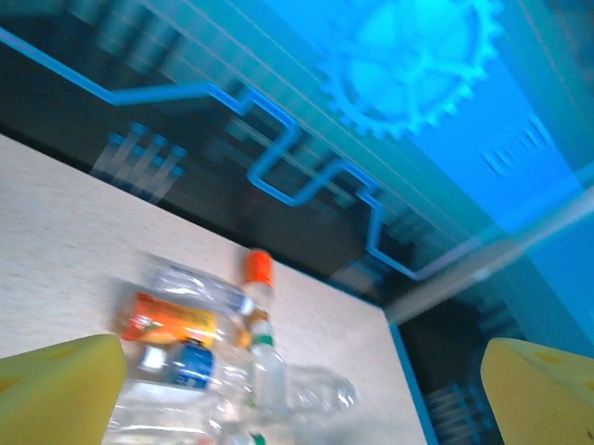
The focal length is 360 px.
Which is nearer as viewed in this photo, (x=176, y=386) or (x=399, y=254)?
(x=176, y=386)

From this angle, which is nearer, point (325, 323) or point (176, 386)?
point (176, 386)

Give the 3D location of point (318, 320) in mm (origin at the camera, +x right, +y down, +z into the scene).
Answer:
(50, 227, 832)

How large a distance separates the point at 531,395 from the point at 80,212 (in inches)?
24.74

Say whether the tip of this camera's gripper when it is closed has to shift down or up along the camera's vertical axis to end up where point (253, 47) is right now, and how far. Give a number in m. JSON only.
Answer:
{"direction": "up", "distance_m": 0.290}

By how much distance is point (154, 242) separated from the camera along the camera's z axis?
0.632 metres

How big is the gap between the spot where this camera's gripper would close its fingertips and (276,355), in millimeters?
540

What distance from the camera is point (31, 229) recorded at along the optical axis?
1.622 ft

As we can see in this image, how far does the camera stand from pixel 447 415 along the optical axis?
2.916 ft

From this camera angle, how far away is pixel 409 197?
790 mm

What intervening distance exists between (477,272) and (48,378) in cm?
104.7

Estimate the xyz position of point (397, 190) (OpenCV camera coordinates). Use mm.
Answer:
(215, -67, 770)

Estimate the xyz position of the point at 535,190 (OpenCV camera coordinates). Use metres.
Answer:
(0.549, -0.073, 0.825)

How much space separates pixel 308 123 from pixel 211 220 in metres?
0.289

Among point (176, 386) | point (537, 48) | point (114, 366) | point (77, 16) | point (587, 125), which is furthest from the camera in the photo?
point (587, 125)

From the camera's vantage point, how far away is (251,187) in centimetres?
71.1

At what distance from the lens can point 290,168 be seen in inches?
27.14

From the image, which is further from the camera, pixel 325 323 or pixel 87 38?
pixel 325 323

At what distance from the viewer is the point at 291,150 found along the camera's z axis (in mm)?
663

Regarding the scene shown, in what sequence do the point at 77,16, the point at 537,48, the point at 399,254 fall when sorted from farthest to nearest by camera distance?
the point at 399,254 > the point at 537,48 > the point at 77,16

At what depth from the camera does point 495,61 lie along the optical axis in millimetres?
593

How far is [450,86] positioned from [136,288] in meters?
0.613

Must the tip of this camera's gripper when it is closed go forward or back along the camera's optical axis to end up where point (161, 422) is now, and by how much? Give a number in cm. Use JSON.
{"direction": "forward", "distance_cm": 29.4}

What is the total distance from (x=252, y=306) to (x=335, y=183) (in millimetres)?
290

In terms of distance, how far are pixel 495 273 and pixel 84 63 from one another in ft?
3.286

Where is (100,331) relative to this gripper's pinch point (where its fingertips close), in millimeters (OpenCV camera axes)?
(-263, 112, 385)

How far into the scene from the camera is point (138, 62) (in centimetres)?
51.8
